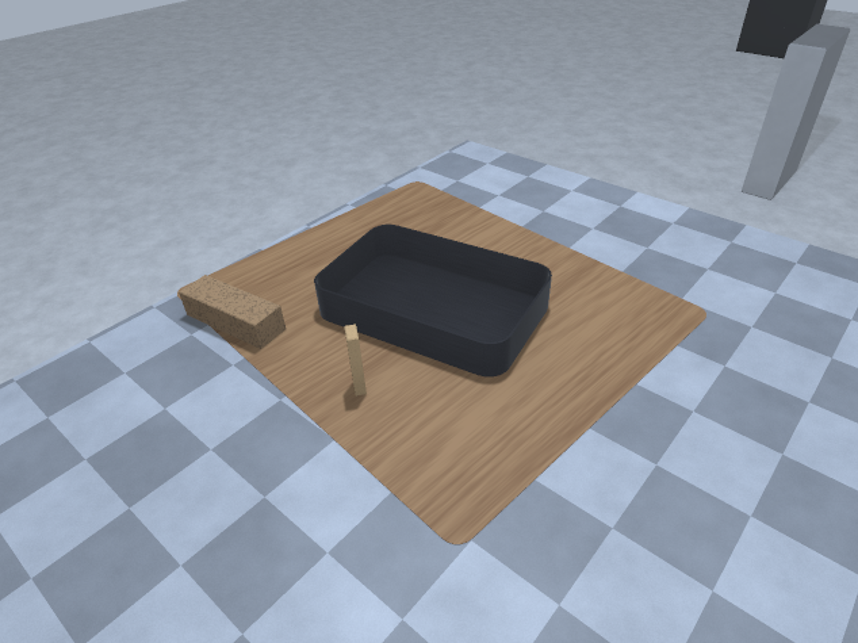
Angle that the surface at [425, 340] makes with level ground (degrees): 90
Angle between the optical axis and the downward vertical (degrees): 51
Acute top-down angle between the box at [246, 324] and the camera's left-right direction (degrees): 32
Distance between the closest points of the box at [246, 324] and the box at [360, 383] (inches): 3.3
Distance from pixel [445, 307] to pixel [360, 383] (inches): 4.5
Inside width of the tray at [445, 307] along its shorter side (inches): 4.2
